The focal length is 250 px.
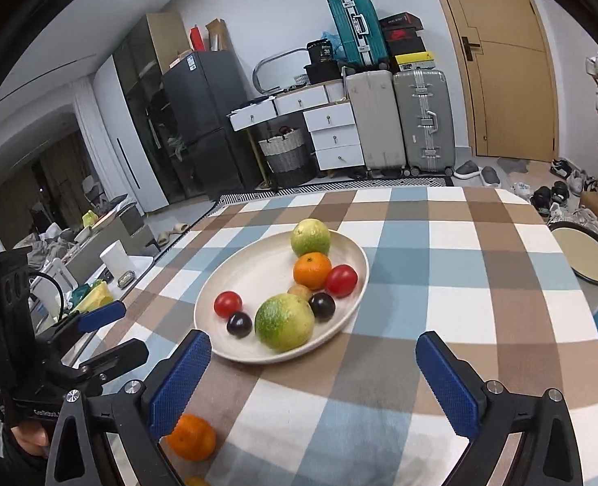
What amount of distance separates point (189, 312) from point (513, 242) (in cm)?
43.1

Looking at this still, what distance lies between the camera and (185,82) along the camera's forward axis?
1694 mm

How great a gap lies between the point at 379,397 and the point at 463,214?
0.923 feet

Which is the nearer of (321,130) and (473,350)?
(473,350)

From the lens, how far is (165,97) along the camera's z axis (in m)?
1.95

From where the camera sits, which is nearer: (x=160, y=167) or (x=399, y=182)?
(x=399, y=182)

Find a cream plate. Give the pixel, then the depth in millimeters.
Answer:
(241, 281), 320 millimeters

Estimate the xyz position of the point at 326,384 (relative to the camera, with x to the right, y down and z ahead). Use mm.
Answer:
(20, 111, 173)

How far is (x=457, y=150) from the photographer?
1675mm

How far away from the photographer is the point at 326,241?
0.29 meters

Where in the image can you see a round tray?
(587, 256)

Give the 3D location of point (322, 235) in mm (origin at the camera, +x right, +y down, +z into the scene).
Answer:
(27, -9, 283)

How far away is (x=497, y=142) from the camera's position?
1481 mm

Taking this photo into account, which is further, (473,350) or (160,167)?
(160,167)

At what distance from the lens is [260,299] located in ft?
0.92

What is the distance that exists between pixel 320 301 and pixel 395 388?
0.331 ft

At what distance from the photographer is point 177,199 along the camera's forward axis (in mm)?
2819

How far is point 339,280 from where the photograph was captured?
23.3 cm

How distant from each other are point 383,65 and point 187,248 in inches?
63.17
